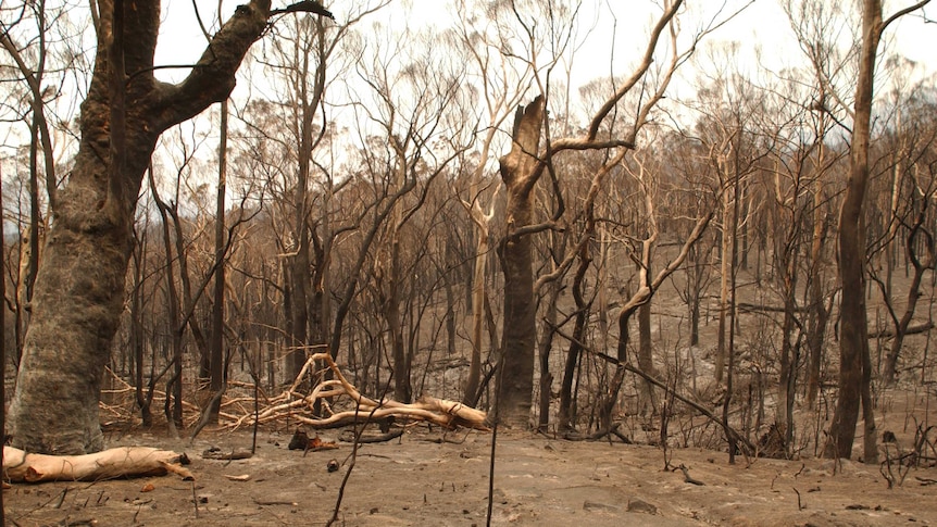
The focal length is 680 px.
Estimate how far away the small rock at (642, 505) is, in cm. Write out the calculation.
Edge pixels: (627, 505), (657, 509)
Physical span ~ 17.7 cm
Span in the image = sqrt((657 - 627)**2 + (509 - 505)**2) = 30 px
Distance = focal length * physical span / span in the image = 680 * 17.7 / 30 = 401.2 cm
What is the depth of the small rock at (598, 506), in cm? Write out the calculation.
Edge pixels: (582, 504), (618, 509)
Physical span ~ 20.8 cm
Span in the image = sqrt((618 - 582)**2 + (509 - 504)**2) = 36 px
Distance = focal length * physical span / span in the image = 680 * 20.8 / 36 = 392.9 cm
